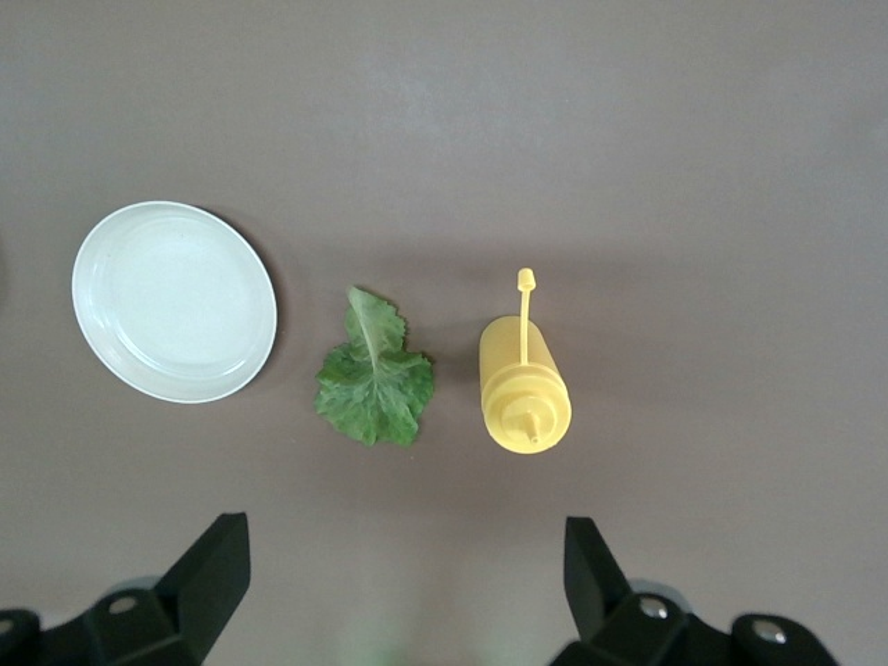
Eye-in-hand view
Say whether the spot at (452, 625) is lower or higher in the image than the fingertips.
Lower
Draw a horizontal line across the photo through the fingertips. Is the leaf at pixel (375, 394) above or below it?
Above
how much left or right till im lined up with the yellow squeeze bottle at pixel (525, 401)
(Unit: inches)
Right by 2.6 in
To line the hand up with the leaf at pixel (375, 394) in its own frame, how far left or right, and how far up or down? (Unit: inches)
Left by 2.3 in; down by 1.7 in
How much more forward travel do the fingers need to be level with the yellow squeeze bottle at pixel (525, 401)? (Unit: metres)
0.204 m
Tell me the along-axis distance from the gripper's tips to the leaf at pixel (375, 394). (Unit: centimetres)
37.1 cm
